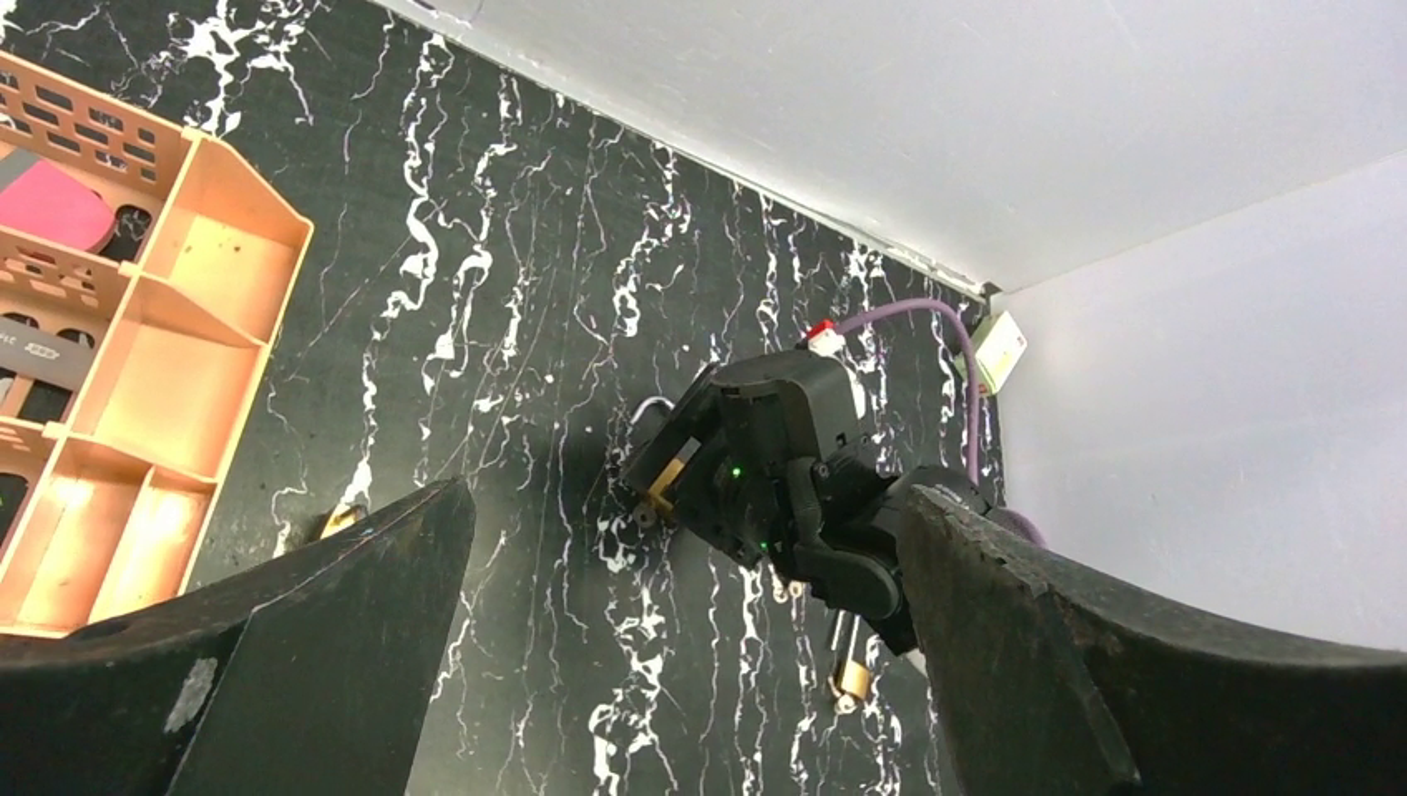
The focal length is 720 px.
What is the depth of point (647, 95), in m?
0.65
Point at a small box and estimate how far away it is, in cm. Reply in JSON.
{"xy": [999, 340], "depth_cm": 87.3}
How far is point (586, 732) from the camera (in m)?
0.50
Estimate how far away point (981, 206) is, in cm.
79.4
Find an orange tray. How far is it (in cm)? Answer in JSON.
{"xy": [120, 468], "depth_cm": 34.6}
